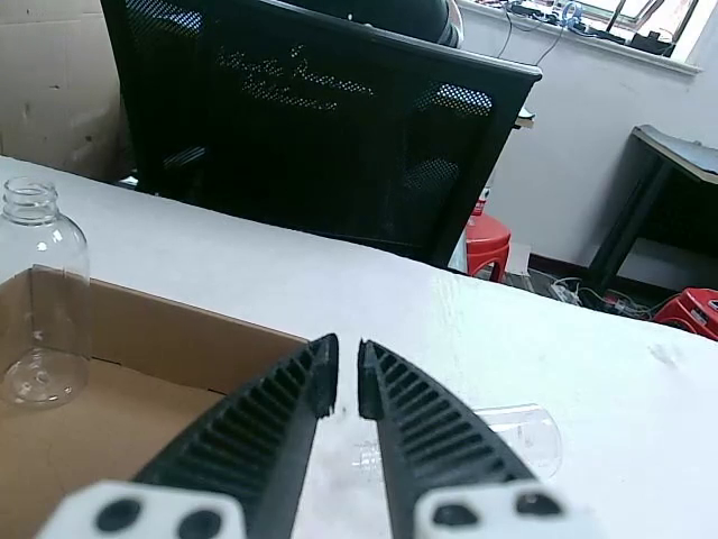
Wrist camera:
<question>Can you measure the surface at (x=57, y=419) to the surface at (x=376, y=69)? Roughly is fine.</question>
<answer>413 mm.</answer>
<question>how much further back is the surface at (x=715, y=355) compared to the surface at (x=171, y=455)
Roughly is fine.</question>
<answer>342 mm.</answer>
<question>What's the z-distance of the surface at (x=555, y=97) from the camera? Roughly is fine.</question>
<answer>1646 mm.</answer>
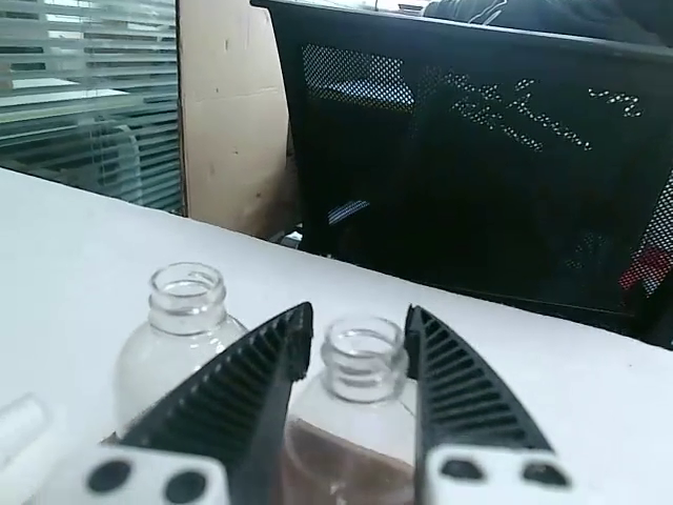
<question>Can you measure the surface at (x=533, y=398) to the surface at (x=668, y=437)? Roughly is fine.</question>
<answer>70 mm.</answer>
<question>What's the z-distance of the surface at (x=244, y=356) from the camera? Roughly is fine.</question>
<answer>108 mm.</answer>
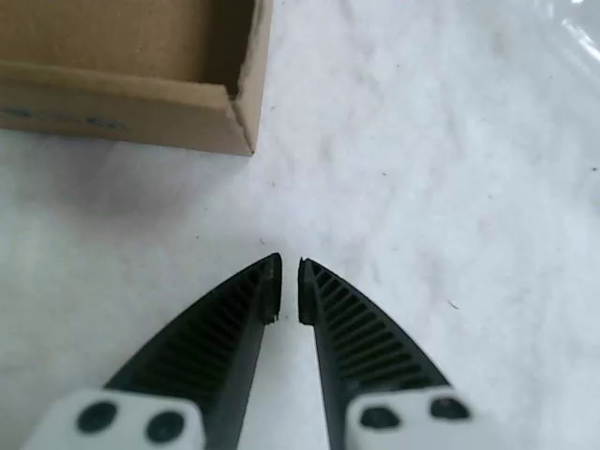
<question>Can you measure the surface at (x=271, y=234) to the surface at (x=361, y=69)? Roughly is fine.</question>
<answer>80 mm.</answer>
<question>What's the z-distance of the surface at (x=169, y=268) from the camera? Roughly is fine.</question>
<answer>160 mm.</answer>
